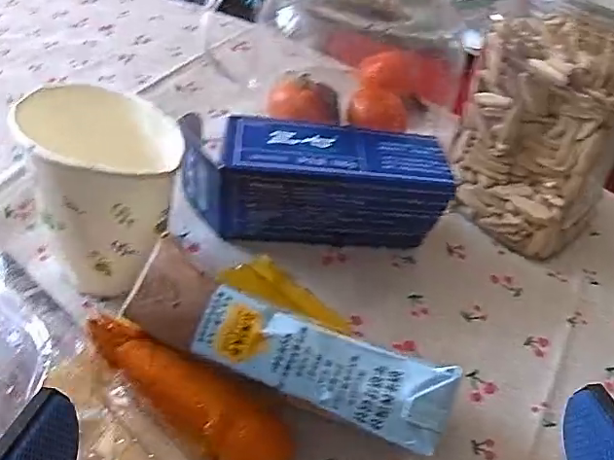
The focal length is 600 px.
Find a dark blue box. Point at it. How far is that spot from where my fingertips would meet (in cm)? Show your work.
Where the fingertips would meet: at (329, 394), depth ~ 12.9 cm
Dark blue box: at (283, 184), depth ~ 27.2 cm
Ahead = object depth - fingertip depth = 27.2 - 12.9 = 14.3 cm
Right of the fingertips ~ -2.0 cm
Down from the fingertips ~ -5.7 cm
Total distance = sqrt(ahead**2 + right**2 + down**2) = sqrt(14.3**2 + (-2.0)**2 + (-5.7)**2) = 15.5 cm
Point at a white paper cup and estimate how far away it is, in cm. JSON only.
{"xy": [93, 175], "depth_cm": 21.2}
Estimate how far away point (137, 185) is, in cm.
21.8
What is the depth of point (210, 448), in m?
0.202
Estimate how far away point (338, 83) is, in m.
0.352
